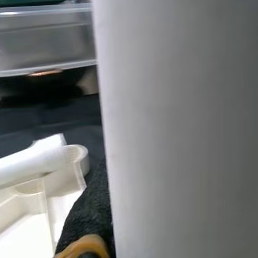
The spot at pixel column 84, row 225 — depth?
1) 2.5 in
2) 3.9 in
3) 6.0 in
1
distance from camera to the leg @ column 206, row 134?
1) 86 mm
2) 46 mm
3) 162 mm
2
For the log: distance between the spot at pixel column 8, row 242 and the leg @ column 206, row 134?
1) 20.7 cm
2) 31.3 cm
1
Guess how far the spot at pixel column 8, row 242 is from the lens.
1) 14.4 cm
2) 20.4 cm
2
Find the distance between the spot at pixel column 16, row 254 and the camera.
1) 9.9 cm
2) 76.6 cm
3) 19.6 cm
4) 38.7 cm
3
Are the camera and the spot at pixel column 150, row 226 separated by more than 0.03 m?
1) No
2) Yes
2
